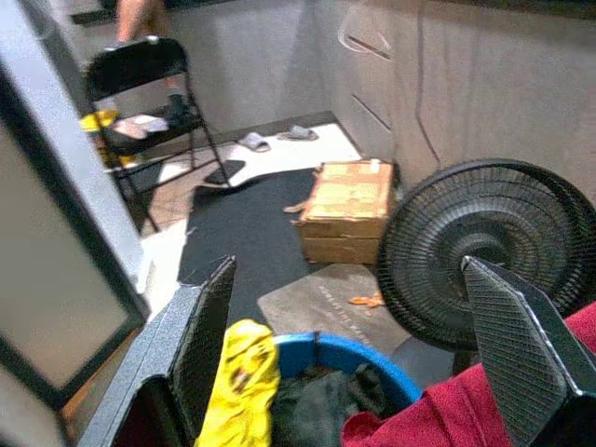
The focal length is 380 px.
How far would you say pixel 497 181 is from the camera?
1.813ft

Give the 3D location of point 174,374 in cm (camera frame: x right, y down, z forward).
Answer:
(-2.3, 2.8, 7.0)

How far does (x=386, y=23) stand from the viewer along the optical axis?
1177mm

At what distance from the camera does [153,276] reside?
1387 mm

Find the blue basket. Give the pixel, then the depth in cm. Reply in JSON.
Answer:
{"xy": [358, 358], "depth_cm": 47.7}

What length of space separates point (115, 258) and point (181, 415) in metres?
1.151

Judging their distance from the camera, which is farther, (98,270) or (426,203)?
(98,270)

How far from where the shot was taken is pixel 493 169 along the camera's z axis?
0.547 metres

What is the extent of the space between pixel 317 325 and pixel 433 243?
60.2cm

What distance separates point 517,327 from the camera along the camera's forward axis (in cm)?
8.2

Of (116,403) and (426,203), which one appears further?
(426,203)

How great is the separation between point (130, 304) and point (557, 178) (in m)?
1.133

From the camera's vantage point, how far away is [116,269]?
43.50 inches

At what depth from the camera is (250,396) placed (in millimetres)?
467

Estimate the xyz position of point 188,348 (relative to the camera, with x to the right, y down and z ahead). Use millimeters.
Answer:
(-22, 25, 75)

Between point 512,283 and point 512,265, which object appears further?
point 512,265

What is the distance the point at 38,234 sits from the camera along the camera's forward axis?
0.905m

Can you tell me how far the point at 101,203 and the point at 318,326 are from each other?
2.373 ft
